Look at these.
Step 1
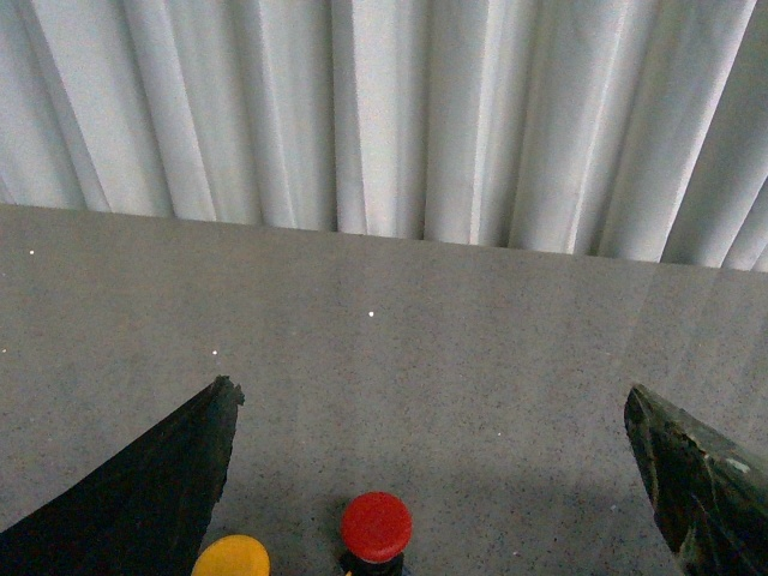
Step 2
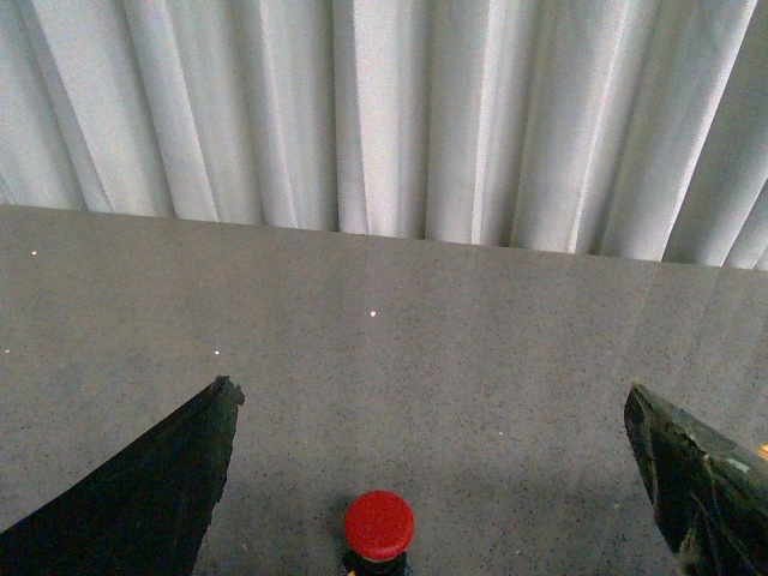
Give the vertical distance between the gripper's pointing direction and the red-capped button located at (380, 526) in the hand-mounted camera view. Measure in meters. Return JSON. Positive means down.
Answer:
{"down_m": 0.162}
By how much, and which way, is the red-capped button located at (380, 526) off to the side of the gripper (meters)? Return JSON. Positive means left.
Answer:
{"left_m": 0.010}
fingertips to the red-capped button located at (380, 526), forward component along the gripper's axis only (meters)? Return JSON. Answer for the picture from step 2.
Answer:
{"answer_m": 0.079}
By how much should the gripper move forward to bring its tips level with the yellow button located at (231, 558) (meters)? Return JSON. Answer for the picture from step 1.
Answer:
{"answer_m": 0.063}
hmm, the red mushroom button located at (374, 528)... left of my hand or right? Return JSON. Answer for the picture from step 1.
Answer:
{"answer": "left"}
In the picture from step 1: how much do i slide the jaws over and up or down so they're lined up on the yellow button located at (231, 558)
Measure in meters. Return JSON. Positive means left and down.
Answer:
{"left_m": 0.085, "down_m": 0.164}
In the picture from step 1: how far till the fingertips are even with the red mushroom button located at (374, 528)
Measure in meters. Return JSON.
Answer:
{"answer_m": 0.078}
